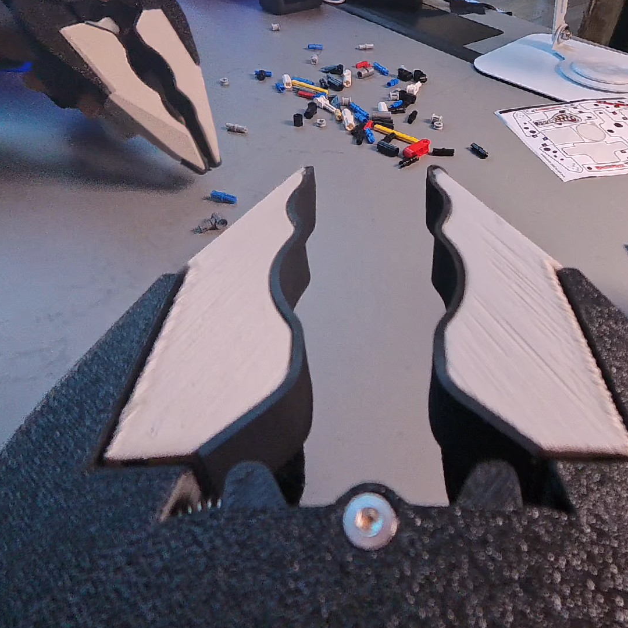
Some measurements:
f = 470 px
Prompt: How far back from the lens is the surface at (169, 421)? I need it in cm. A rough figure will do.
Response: 7cm

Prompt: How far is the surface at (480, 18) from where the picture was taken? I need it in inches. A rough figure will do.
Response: 21in

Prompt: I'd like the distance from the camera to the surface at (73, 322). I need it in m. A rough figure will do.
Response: 0.24m

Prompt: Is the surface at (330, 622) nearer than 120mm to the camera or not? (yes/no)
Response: Yes

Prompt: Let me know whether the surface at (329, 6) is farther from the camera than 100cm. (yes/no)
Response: No

